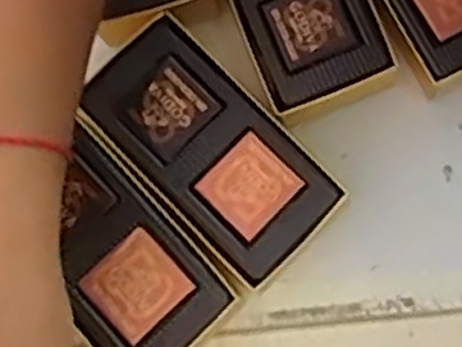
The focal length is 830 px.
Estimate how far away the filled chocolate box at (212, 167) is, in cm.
35.7
